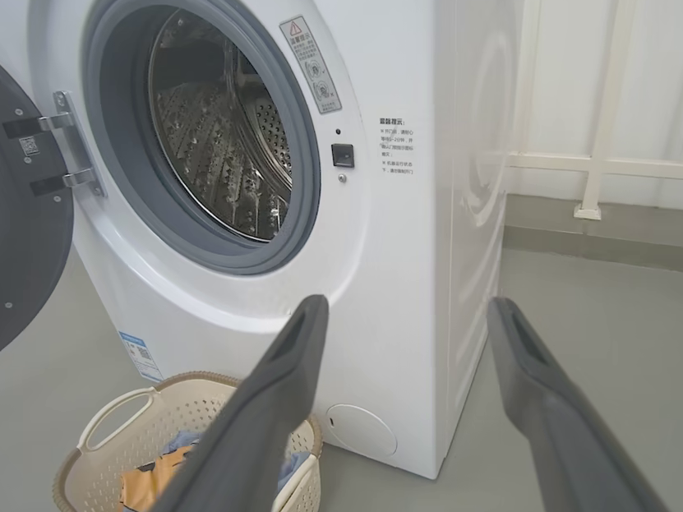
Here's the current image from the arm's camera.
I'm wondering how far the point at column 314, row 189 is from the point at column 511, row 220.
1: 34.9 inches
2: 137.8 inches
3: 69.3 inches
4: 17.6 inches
1
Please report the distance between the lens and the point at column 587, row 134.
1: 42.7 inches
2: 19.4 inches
1
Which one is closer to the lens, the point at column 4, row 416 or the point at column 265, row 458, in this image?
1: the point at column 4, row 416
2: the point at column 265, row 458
2
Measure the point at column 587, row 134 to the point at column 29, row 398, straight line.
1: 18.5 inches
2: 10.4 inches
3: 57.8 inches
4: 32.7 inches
3
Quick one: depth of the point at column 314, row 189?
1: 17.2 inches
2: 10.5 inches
1
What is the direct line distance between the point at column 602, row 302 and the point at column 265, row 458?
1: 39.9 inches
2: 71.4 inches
1
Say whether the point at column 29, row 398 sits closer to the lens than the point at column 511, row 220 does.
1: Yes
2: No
1
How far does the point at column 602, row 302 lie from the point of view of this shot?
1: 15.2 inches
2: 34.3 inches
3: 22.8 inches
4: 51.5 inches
2
